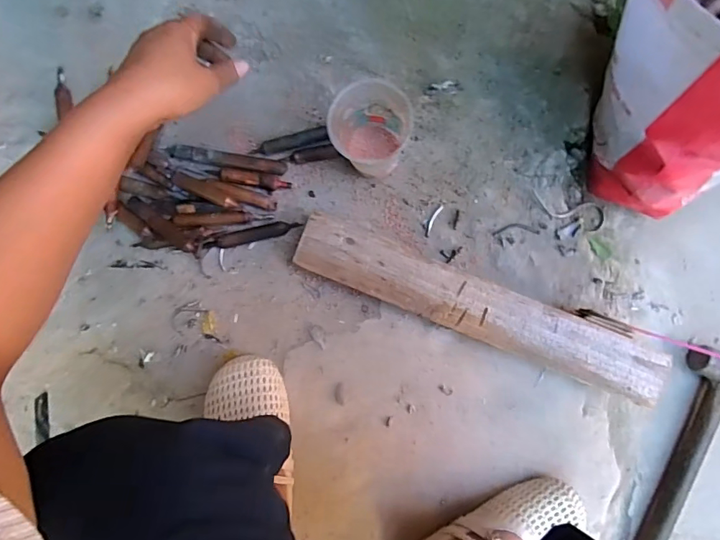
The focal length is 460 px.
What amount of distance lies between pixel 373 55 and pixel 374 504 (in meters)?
0.58

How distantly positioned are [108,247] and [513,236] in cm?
52.7

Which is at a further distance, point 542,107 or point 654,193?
point 542,107

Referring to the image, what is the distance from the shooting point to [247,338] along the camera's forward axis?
60.8cm

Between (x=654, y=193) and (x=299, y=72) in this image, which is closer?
(x=654, y=193)

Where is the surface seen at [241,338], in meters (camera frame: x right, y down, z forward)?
(-0.156, 0.089, 0.607)

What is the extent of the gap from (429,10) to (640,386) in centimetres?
53.8

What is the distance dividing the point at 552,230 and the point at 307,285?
32.9 centimetres

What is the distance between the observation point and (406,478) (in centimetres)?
59.6

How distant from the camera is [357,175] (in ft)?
2.00

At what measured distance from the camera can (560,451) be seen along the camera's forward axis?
61.3 cm

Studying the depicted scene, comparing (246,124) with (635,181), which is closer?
(635,181)

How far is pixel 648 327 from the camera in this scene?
2.137ft

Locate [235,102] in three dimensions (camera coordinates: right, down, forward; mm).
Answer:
(-167, -224, 615)

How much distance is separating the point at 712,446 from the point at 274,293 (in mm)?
628

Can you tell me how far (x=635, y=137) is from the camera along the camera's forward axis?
513 mm

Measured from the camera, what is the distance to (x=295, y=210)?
60.9 cm

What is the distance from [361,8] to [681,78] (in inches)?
14.94

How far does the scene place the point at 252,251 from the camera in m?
0.61

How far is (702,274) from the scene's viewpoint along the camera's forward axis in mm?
655

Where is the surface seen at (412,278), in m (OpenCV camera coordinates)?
(0.063, 0.010, 0.554)
